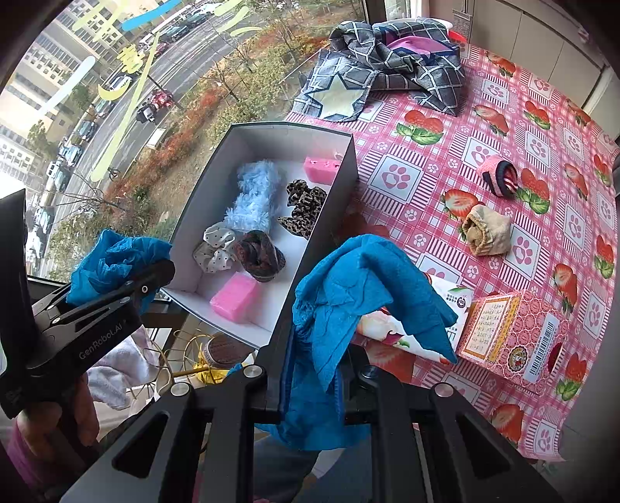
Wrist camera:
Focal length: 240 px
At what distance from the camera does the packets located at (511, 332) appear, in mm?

Approximately 140 mm.

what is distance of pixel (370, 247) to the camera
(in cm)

Roughly 9.3 cm.

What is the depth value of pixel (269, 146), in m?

0.367 m from the camera.

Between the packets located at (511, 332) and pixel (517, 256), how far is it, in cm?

About 21.3 cm apart.

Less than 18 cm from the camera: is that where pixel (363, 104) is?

no

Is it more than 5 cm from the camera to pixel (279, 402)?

yes

